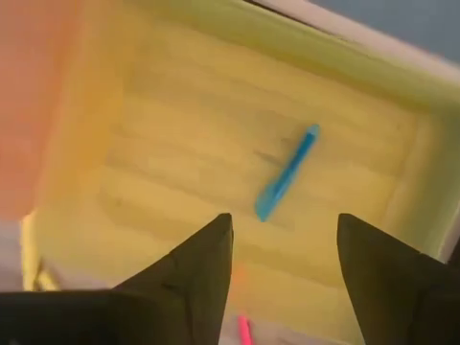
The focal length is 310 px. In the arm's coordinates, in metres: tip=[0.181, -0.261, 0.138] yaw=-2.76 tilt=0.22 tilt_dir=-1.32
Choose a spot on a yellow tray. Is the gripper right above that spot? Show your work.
Yellow tray: pixel (146, 192)
Where the gripper would land: (265, 170)
Gap right in the picture ≈ -0.099 m
Gap up in the picture ≈ -0.018 m
Picture right, in the arm's axes = (cos(yaw), sin(yaw)) = (cos(-2.76), sin(-2.76)) = (-0.928, -0.372)
Picture up, in the arm's axes = (-sin(yaw), cos(yaw)) = (0.372, -0.928)
Move = gap right × picture right + gap up × picture up = -0.099 × (-0.928, -0.372) + (-0.018) × (0.372, -0.928) = (0.085, 0.054) m
New position = tip + move = (0.181, -0.261) + (0.085, 0.054) = (0.266, -0.207) m
Length of the move = √(0.085² + 0.054²) = 0.101 m
Lined up (within 0.02 m)? 0.101 ≥ 0.02, so no
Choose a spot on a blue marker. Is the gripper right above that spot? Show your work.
Blue marker: pixel (287, 185)
Where the gripper would land: (265, 170)
Gap right in the picture ≈ 0.018 m
Gap up in the picture ≈ -0.012 m
Picture right, in the arm's axes = (cos(yaw), sin(yaw)) = (cos(-2.76), sin(-2.76)) = (-0.928, -0.372)
Picture up, in the arm's axes = (-sin(yaw), cos(yaw)) = (0.372, -0.928)
Move = gap right × picture right + gap up × picture up = 0.018 × (-0.928, -0.372) + (-0.012) × (0.372, -0.928) = (-0.021, 0.004) m
New position = tip + move = (0.181, -0.261) + (-0.021, 0.004) = (0.160, -0.257) m
Length of the move = √((-0.021)² + 0.004²) = 0.021 m
Lined up (within 0.02 m)? 0.021 ≥ 0.02, so no
